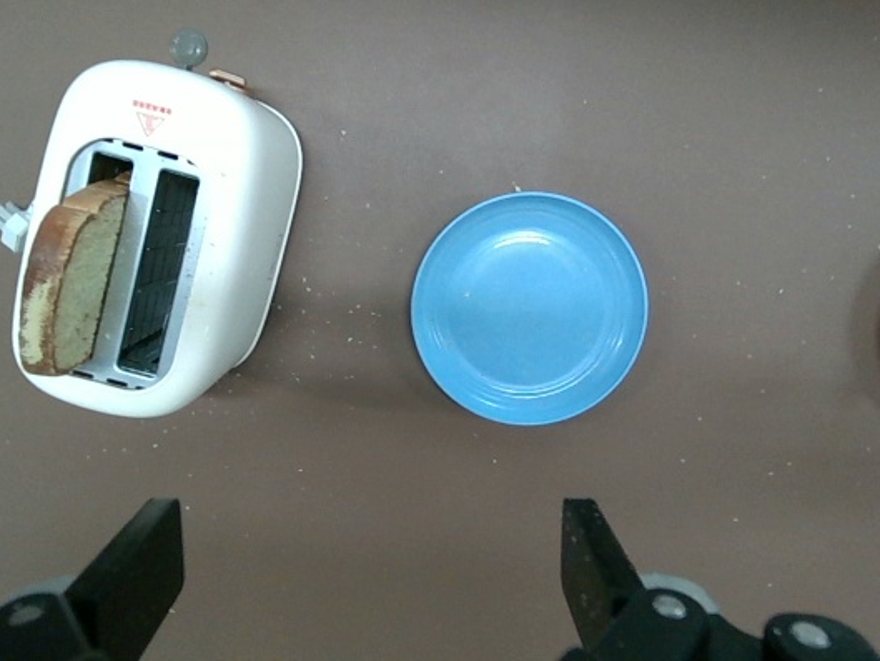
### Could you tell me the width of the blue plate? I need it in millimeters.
197 millimeters

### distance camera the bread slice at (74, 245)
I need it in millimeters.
332 millimeters

